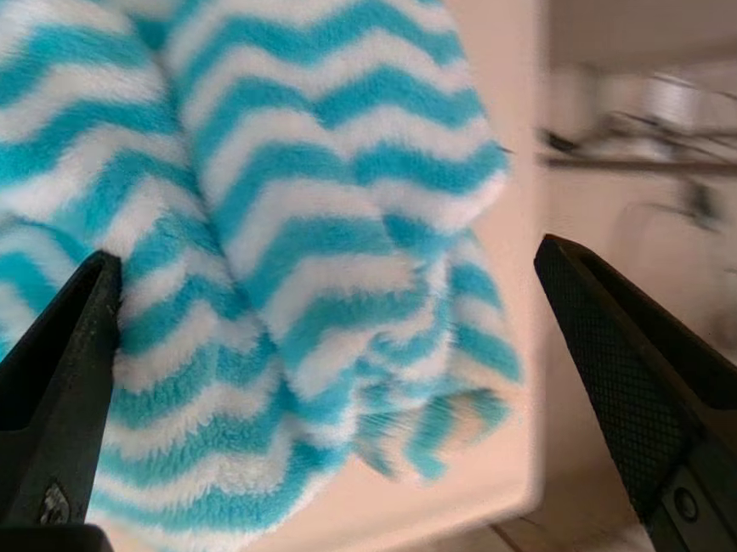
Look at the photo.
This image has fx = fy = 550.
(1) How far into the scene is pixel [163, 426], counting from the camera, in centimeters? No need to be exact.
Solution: It's roughly 13 cm from the lens.
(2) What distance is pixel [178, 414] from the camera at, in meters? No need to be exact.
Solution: Pixel [178, 414] sits about 0.13 m away.
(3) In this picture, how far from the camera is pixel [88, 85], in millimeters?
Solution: The depth is 134 mm.
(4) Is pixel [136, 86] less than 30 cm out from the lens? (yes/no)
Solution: Yes.
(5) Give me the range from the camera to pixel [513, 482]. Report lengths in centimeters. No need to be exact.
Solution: Its depth is about 33 cm.
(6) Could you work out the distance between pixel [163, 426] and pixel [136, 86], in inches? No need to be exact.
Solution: I'd say 4 in.
